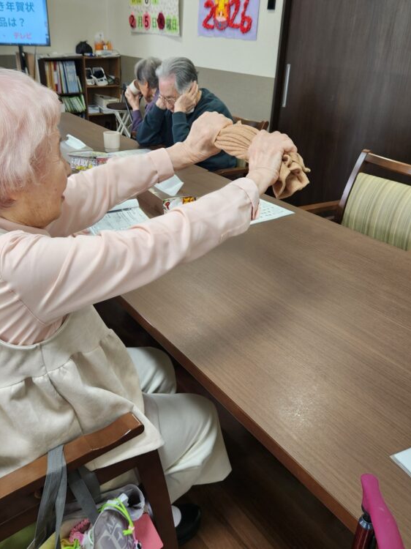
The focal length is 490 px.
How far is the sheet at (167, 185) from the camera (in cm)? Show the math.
Edge pixels: (160, 192), (182, 181)
Real size ≈ 10.2 cm
Apparent size = √((182 − 160)² + (192 − 181)²) = 25 px
Depth = focal length × real size ÷ apparent size = 490 × 10.2 ÷ 25 = 199.9 cm
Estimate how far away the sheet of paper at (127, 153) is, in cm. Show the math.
Edge pixels: (107, 155), (150, 150)
Real size ≈ 22.3 cm
Apparent size = √((150 − 107)² + (155 − 150)²) = 43 px
Depth = focal length × real size ÷ apparent size = 490 × 22.3 ÷ 43 = 254.1 cm
